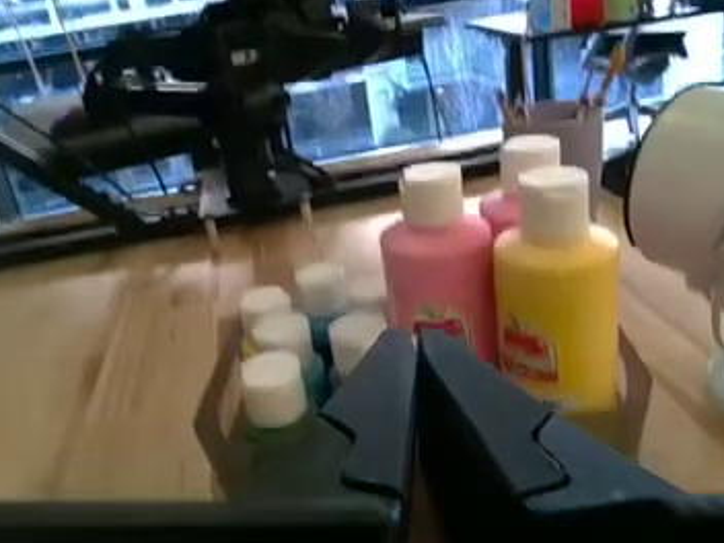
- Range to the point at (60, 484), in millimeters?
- I'd say 384 mm.
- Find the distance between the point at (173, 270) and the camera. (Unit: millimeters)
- It's roughly 641 mm from the lens.
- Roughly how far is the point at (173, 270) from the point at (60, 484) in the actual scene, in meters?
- Somewhere around 0.285 m.
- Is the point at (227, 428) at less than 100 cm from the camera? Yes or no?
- Yes.
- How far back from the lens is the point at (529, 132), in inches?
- Approximately 19.0 in.
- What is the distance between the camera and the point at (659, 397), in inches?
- About 14.9 in from the camera.
